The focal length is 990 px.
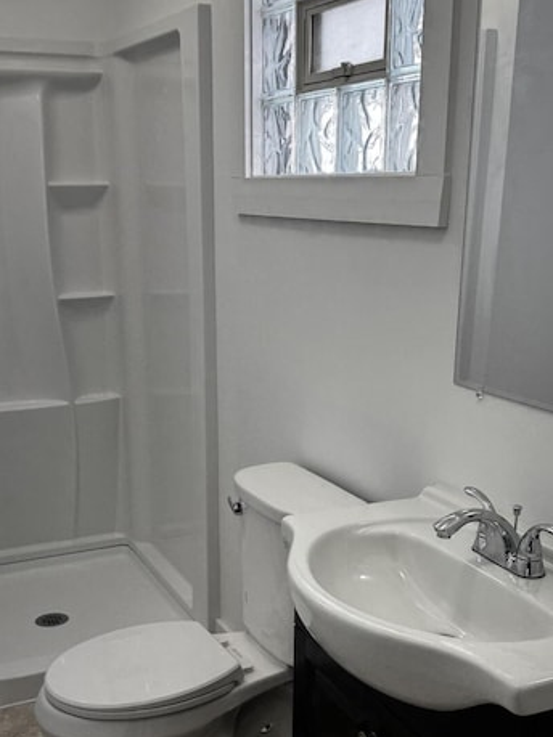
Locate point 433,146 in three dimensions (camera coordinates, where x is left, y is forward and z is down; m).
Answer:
(-0.28, 1.81, -0.39)

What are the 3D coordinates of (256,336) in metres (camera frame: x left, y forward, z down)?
(0.05, 2.61, -0.08)

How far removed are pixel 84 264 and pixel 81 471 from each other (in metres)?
0.80

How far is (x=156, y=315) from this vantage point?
3.40m

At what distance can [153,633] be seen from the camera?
2.23 metres

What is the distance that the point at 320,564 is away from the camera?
1.64 metres

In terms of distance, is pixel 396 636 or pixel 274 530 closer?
pixel 396 636

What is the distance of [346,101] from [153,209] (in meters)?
1.33

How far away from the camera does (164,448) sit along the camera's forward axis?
3.45 meters

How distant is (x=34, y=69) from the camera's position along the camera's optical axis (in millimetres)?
3523

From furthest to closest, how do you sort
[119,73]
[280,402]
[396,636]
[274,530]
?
1. [119,73]
2. [280,402]
3. [274,530]
4. [396,636]

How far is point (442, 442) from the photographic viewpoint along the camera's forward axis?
6.12 ft

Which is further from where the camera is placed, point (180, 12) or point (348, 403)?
point (180, 12)

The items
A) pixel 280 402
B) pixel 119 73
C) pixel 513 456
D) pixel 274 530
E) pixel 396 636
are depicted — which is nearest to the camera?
pixel 396 636

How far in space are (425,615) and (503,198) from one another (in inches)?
28.1

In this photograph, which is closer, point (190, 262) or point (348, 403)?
point (348, 403)

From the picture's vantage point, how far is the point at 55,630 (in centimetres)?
319

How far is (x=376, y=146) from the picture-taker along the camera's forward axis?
205cm

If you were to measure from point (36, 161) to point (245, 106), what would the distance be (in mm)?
1348

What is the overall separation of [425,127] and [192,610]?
75.3 inches

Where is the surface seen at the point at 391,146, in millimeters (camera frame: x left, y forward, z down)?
(-226, 1997, -432)

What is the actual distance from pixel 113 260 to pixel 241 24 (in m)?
1.45

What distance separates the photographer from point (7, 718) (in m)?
2.72
